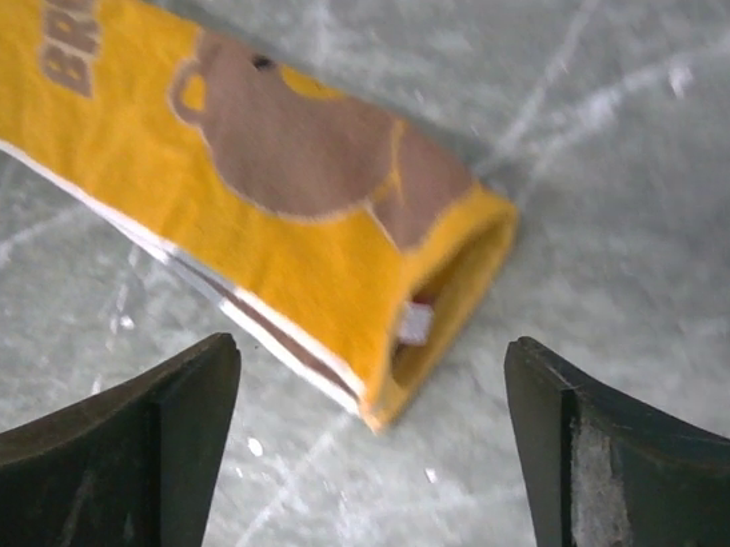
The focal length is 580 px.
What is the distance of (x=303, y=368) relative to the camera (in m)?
0.299

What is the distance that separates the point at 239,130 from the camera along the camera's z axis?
31.3cm

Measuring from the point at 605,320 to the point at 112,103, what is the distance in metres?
0.298

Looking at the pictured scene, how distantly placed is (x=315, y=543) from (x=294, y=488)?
2.9 cm

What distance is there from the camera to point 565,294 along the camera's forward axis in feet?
0.815

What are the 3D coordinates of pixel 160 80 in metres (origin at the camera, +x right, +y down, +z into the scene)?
(-0.116, -0.110, 0.336)

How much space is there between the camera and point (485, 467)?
0.848 feet

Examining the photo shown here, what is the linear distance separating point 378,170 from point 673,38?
13.9cm

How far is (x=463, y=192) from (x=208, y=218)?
0.147m

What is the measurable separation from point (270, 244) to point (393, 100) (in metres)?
0.096

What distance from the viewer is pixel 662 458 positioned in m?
0.067

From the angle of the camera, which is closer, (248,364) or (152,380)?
(152,380)

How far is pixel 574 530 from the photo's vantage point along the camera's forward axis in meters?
0.088

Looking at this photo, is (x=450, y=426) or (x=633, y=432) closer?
(x=633, y=432)

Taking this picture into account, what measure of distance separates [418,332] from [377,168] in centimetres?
8.0

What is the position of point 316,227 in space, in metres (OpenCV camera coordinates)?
(-0.024, -0.023, 0.291)

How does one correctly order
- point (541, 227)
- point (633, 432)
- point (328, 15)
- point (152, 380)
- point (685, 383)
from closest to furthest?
point (633, 432), point (152, 380), point (685, 383), point (541, 227), point (328, 15)

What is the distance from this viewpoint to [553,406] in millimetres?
97

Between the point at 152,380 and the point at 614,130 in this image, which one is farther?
the point at 614,130

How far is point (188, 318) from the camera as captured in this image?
1.088 ft

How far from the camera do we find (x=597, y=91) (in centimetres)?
24.8

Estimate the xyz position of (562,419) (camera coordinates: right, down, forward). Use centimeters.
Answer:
(3.2, 2.4, 9.2)

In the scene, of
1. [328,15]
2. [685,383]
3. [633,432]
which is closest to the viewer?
[633,432]
